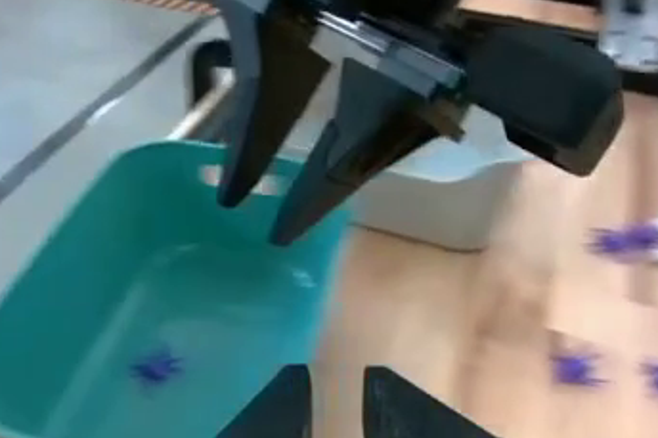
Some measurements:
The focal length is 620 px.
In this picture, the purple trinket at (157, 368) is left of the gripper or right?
The purple trinket at (157, 368)? left.

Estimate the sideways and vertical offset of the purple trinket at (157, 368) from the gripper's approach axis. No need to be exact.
Go 8 cm left and 11 cm down.

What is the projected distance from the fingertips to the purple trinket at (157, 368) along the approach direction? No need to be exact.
22 cm or so.

